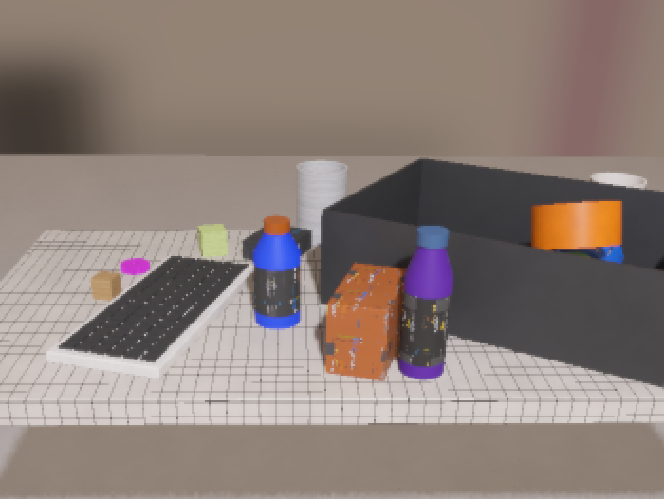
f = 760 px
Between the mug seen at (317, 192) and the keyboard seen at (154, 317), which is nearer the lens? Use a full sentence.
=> Comparing the keyboard seen at (154, 317) and the mug seen at (317, 192), the smaller distance from the camera belongs to the keyboard.
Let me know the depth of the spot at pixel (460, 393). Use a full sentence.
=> The spot at pixel (460, 393) appears at a camera distance of 748 mm.
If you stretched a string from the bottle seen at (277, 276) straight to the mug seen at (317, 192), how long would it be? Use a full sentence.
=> Between the bottle seen at (277, 276) and the mug seen at (317, 192), the distance is 285 mm.
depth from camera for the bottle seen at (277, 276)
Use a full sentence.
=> The bottle seen at (277, 276) appears at a camera distance of 852 mm.
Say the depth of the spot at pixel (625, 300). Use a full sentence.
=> From the viewpoint of this photo, the spot at pixel (625, 300) is 763 mm away.
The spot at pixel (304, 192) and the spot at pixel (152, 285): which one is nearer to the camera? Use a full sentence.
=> Looking at the spot at pixel (304, 192) and the spot at pixel (152, 285), what sits nearer the lens is the spot at pixel (152, 285).
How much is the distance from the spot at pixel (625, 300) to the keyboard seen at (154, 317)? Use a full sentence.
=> The vector from the spot at pixel (625, 300) to the keyboard seen at (154, 317) has a length of 503 mm.
